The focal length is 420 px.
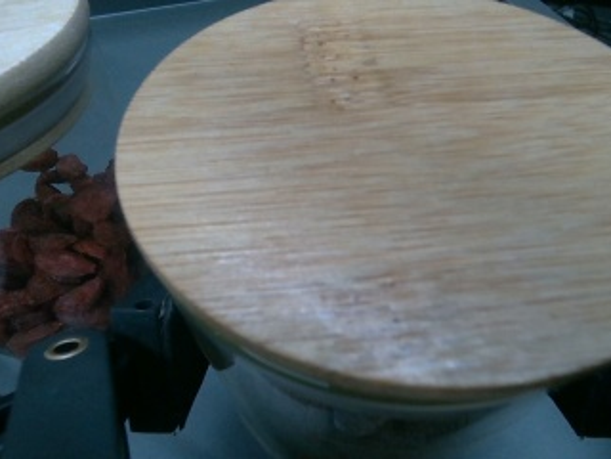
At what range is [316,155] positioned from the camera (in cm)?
6.5

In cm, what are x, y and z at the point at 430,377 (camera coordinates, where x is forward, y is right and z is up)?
(4.6, 1.4, -1.7)

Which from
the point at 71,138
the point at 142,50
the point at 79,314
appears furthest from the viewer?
the point at 142,50

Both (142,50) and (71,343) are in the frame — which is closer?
(71,343)

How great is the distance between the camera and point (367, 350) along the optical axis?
0.158ft

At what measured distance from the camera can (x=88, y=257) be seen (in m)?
0.104

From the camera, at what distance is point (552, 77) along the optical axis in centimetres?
7.6

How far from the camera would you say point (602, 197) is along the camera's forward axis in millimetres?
60

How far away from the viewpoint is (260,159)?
0.214 ft

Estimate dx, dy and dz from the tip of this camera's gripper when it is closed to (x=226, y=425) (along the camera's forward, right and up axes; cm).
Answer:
(0.2, -3.6, -4.5)

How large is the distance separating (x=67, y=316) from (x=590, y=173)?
0.382ft

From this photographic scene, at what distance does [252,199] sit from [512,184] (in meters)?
0.039

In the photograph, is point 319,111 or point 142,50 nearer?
point 319,111

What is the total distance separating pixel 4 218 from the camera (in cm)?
8.2

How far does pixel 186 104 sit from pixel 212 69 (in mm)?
10

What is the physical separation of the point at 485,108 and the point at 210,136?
0.156 ft

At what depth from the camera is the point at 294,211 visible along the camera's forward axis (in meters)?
0.059

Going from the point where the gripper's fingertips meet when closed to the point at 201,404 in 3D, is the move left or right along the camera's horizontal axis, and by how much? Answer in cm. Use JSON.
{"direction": "left", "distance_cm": 4.3}

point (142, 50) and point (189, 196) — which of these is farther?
point (142, 50)

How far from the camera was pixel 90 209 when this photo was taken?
100 mm

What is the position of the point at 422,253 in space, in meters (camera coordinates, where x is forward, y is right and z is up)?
(0.055, 0.016, -0.003)

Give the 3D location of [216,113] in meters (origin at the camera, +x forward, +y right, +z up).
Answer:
(0.071, -0.015, 0.020)

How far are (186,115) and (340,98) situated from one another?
27mm

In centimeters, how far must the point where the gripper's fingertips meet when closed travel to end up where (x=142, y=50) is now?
19.4

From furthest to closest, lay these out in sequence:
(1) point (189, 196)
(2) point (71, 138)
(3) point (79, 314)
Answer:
1. (3) point (79, 314)
2. (2) point (71, 138)
3. (1) point (189, 196)

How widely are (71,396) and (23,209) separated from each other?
42 mm

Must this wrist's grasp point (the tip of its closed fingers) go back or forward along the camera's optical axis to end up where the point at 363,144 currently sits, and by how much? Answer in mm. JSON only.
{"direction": "back", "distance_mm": 45}
